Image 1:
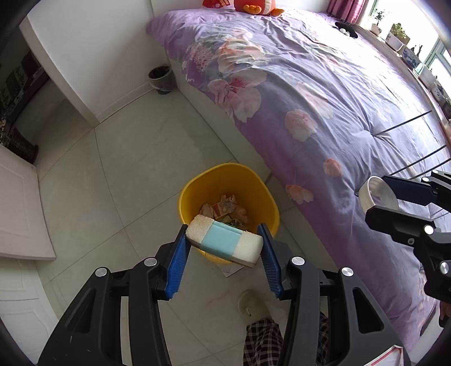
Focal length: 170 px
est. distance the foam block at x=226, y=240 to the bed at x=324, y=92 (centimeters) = 51
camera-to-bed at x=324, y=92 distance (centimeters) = 39
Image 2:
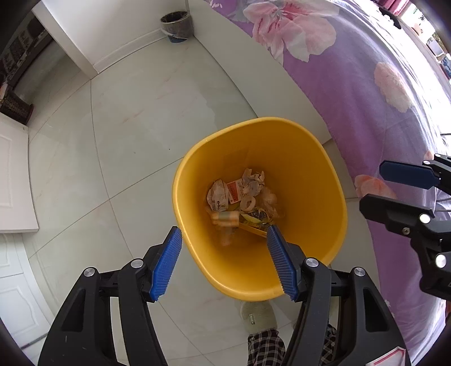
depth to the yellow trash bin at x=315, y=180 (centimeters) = 25
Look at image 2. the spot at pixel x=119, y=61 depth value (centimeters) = 67
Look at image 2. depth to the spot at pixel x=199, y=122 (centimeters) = 62
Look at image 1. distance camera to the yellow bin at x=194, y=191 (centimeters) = 46
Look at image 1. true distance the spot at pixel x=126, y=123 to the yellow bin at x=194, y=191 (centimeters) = 83
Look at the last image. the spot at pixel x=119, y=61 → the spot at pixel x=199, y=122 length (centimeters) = 71
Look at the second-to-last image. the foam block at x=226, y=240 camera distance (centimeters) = 10
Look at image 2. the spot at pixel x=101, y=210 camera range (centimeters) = 56
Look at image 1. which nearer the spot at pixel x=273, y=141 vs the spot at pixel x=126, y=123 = spot at pixel x=273, y=141
